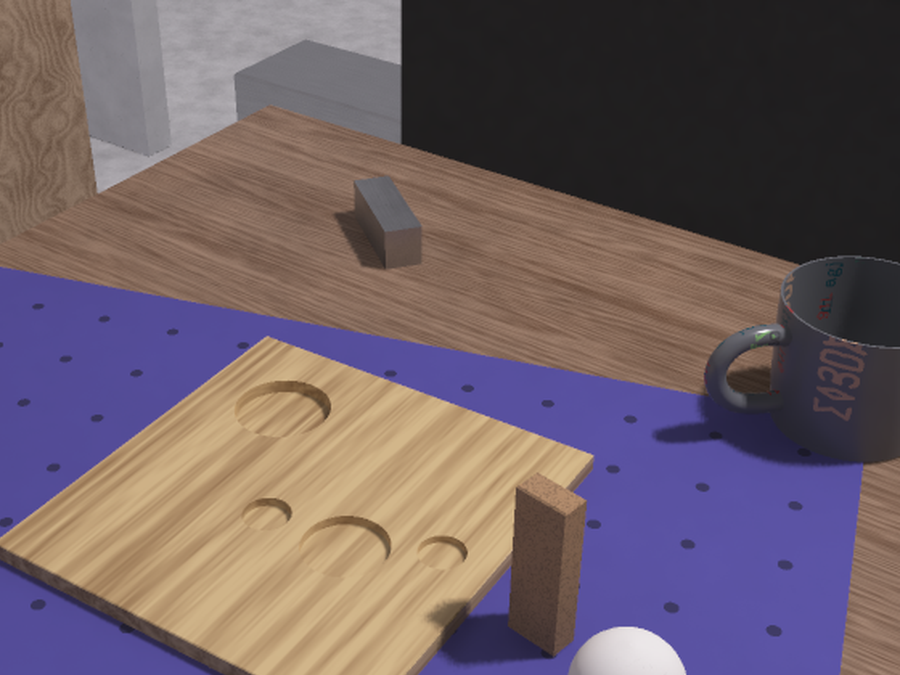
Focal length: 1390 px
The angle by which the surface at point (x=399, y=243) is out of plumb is 0°.
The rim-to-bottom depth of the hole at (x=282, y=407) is 0.3 inches.
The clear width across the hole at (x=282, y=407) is 1.8 inches.
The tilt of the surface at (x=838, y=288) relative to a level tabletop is 88°.
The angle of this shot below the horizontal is 33°.
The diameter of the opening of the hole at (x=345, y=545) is 1.5 inches.
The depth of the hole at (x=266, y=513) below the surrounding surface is 0.2 inches.
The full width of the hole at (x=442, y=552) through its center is 0.8 inches.
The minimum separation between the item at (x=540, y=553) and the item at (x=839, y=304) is 5.6 inches.
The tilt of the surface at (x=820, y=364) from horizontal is 88°.
